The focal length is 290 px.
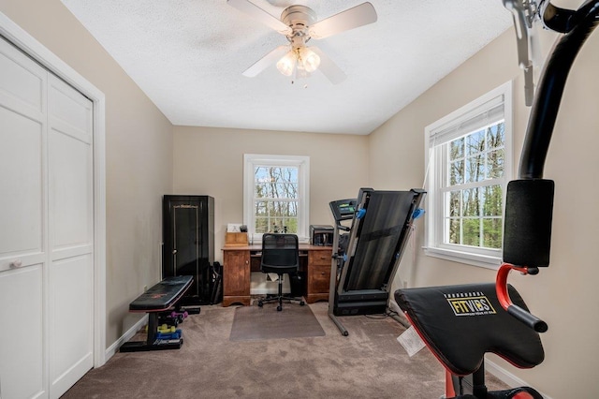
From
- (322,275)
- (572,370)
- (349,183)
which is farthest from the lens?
(349,183)

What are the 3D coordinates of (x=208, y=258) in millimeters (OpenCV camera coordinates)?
(-1273, 816, 4012)

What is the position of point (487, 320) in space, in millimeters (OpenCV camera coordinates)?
(745, 481, 1142)

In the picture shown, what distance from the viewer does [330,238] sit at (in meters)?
4.42

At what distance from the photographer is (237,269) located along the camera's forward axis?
13.0 ft

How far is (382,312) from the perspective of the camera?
3.35m

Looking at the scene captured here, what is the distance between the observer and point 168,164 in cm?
423

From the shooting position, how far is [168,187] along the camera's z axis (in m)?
4.23

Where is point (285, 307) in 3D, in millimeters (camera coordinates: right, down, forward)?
(-185, 1476, 3928)

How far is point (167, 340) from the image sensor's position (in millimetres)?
2830

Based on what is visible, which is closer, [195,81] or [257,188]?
[195,81]

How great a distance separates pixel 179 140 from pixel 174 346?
2997mm

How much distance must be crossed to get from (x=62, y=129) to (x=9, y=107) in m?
0.42

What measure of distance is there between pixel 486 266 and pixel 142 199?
11.3 feet

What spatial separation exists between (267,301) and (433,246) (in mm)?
2357

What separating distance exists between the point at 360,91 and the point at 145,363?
3.39 m

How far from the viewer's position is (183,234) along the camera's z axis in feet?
12.8

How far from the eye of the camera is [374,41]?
2.31 metres

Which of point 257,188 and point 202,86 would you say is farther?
point 257,188

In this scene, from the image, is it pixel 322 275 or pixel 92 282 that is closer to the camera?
pixel 92 282

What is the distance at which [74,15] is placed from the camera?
204 centimetres

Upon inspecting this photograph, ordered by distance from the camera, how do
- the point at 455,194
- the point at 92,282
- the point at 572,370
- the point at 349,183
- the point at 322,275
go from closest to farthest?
the point at 572,370, the point at 92,282, the point at 455,194, the point at 322,275, the point at 349,183

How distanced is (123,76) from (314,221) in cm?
322
